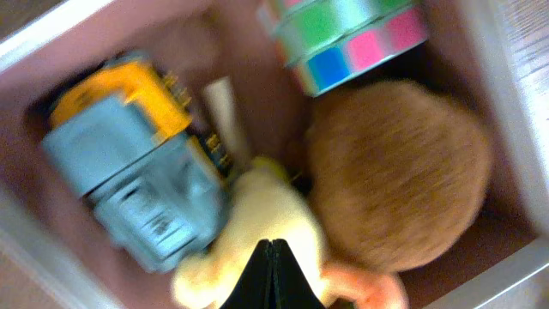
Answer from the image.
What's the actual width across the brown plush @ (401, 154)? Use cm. 7.8 cm
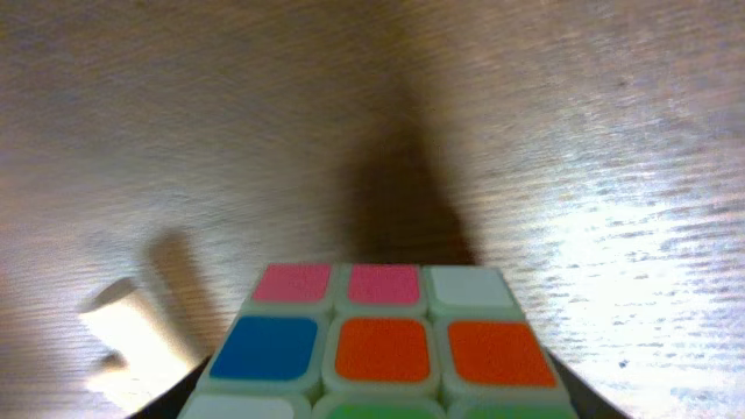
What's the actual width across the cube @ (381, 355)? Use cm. 1.8 cm
